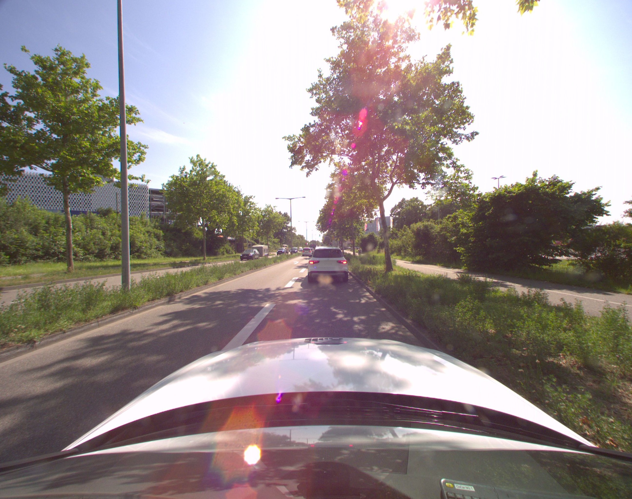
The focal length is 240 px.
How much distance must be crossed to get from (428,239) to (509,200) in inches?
437

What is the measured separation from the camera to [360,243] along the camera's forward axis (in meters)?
60.1

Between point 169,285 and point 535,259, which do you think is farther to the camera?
point 535,259

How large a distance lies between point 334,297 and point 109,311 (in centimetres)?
548

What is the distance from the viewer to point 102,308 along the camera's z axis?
511 centimetres

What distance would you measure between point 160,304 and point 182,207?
80.0 ft

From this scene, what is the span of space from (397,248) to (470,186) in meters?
20.9

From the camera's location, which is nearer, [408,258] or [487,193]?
[487,193]

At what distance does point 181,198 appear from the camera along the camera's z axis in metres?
24.3

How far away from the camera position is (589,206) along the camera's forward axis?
37.3 ft

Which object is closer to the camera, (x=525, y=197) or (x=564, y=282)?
(x=564, y=282)

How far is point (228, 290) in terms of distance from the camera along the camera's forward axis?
8.76 metres

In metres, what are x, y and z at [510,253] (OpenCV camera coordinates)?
(10.33, 0.30, 12.84)

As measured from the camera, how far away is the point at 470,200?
1363 cm

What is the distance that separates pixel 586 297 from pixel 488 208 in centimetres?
716

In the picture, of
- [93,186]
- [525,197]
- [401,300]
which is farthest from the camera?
[525,197]

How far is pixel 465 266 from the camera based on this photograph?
51.8ft

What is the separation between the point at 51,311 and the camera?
4.20m

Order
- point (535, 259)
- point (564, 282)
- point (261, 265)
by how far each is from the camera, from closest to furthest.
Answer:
point (564, 282), point (535, 259), point (261, 265)

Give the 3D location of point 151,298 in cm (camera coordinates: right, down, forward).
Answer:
(-456, 135, 638)

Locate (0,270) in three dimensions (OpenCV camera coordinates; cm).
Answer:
(-2249, 157, 1664)

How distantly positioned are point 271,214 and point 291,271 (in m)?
46.3

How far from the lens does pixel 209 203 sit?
92.6 ft
